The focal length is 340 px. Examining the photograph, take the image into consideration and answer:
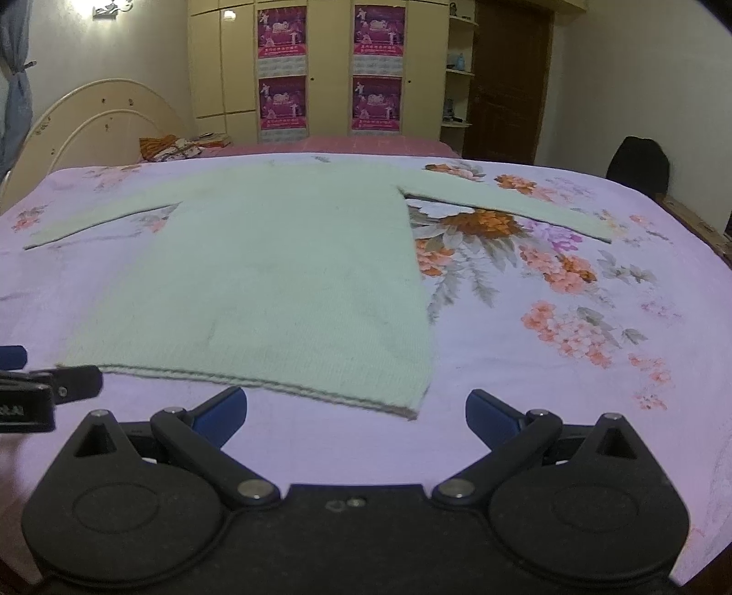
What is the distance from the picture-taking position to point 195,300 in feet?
0.954

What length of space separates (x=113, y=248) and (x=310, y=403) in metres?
0.396

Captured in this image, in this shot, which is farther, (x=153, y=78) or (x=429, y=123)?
(x=429, y=123)

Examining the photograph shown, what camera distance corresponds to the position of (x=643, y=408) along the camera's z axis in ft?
0.666

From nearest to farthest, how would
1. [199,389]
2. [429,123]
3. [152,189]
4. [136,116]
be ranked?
[199,389]
[152,189]
[136,116]
[429,123]

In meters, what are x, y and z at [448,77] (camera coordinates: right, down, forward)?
(0.865, -2.320, 2.667)

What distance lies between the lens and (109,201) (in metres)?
0.532

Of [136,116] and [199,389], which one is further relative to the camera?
[136,116]

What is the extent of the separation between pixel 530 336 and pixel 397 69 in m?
2.886

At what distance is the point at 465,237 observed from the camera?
1.328ft

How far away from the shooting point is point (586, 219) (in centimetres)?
48.5

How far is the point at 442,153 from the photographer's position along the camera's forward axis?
1.911m

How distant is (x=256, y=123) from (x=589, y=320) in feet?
9.979

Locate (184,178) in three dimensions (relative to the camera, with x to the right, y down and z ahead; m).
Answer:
(-0.360, -0.277, 0.588)

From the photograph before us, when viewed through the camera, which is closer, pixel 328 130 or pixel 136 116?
pixel 136 116

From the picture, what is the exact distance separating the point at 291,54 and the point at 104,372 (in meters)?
2.946

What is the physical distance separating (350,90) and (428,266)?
2757 millimetres

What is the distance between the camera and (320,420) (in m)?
0.205

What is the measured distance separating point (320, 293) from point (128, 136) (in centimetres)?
216.0

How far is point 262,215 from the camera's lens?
0.433 meters

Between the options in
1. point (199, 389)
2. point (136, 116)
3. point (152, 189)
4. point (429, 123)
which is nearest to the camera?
point (199, 389)

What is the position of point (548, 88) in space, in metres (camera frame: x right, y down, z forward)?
(2.023, -2.417, 2.629)

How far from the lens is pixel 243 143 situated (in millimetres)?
2664
